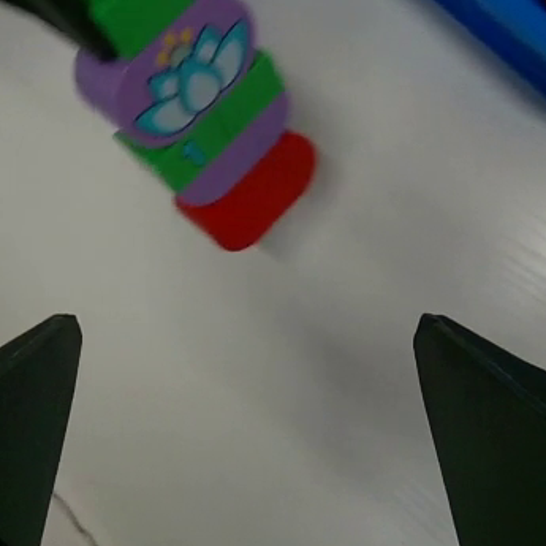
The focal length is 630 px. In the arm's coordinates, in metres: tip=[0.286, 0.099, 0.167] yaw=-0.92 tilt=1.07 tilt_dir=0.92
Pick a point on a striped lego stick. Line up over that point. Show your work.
Striped lego stick: at (200, 132)
Where the gripper would land: (413, 333)
Offset right in the image: about -0.051 m
Offset up in the image: about 0.077 m
Image right, in the arm's axes = (cos(yaw), sin(yaw)) = (cos(-0.92), sin(-0.92)) = (0.606, -0.796)
Image up, in the arm's axes = (-sin(yaw), cos(yaw)) = (0.796, 0.606)
Move = offset right * image right + offset up * image up = -0.051 * (0.606, -0.796) + 0.077 * (0.796, 0.606) = (0.030, 0.087) m
Target = tip + move = (0.286, 0.099) + (0.030, 0.087) = (0.316, 0.186) m
Distance to move = sqrt(0.030^2 + 0.087^2) = 0.092 m
Lined up to begin with (within 0.02 m)? 0.092 >= 0.02, so no
